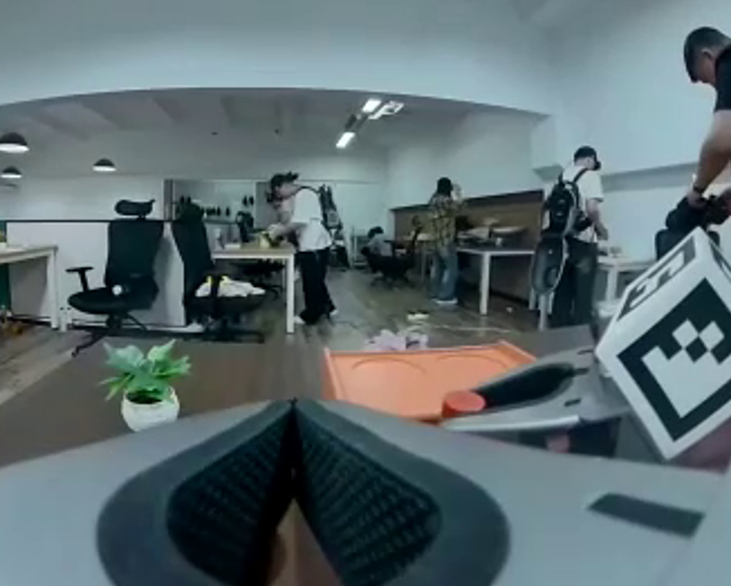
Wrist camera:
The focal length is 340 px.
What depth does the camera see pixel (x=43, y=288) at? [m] The depth is 2.12 metres.
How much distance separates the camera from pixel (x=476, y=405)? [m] Close to 0.24 metres.
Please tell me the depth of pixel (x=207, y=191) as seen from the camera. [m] Somewhere near 4.67 metres.
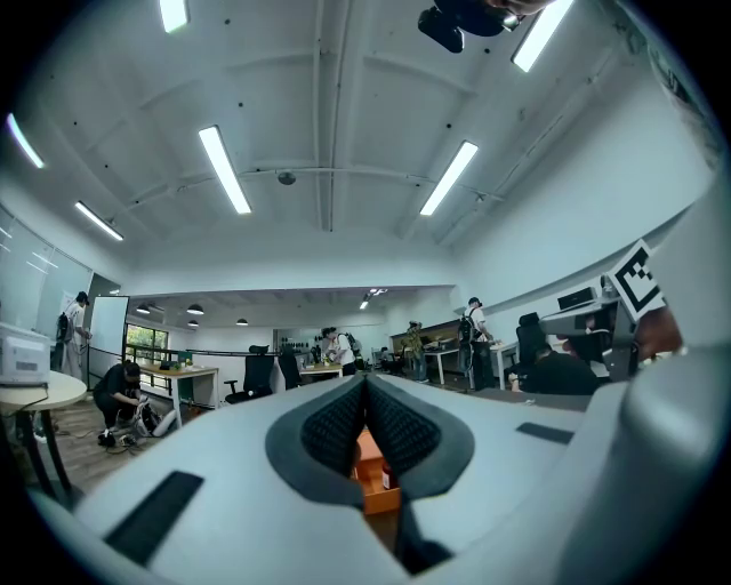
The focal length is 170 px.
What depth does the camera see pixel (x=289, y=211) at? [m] The depth is 2.97 metres.
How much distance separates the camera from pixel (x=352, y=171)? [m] Close to 1.79 metres.
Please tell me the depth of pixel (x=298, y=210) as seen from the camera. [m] Somewhere near 2.97 metres.
